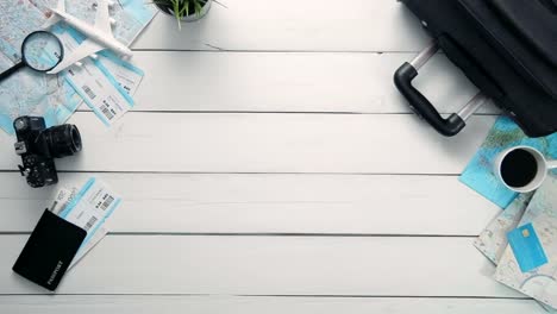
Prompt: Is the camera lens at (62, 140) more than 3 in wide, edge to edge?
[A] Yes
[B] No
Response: [B]

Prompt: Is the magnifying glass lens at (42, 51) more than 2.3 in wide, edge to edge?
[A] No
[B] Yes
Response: [B]

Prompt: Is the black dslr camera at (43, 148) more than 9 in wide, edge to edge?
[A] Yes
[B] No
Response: [B]

